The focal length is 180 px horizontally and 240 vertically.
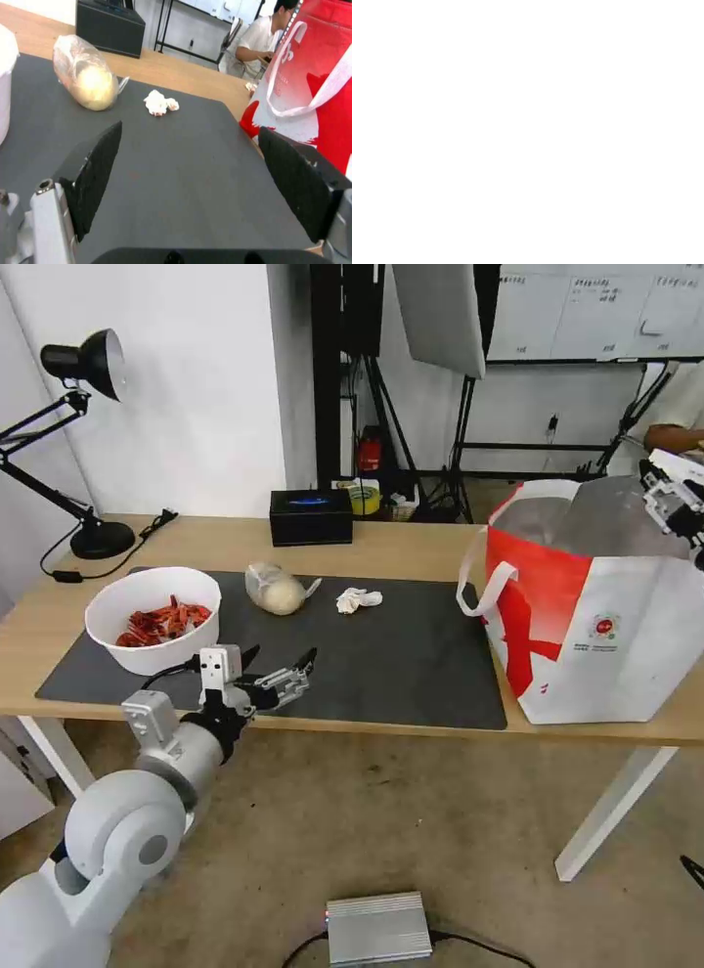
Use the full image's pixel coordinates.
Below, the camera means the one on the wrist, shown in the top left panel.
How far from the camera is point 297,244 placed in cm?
30.0

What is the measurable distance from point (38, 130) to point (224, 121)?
427 millimetres

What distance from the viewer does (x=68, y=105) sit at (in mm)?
333

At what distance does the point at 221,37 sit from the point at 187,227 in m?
3.60

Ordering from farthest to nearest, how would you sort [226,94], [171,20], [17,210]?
[171,20] > [226,94] > [17,210]

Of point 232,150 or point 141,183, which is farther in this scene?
point 232,150

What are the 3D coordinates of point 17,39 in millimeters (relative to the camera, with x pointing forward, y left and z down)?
(441, 393, -175)

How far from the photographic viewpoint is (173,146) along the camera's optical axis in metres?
0.36

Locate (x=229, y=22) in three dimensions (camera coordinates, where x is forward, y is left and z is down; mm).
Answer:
(3168, -967, -1490)

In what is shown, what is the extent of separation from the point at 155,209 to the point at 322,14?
367mm

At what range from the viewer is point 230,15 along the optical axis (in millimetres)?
3123

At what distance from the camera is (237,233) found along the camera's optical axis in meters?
0.28

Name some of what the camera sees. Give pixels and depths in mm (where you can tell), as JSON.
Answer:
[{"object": "tissue", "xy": [160, 104], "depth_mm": 413}, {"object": "clear bag", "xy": [85, 78]}]

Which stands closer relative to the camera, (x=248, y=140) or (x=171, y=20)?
(x=248, y=140)

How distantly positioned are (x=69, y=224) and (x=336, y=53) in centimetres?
39.3

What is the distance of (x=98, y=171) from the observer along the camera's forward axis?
0.10 m

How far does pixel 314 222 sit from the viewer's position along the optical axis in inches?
3.23

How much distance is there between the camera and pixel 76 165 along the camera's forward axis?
83 mm
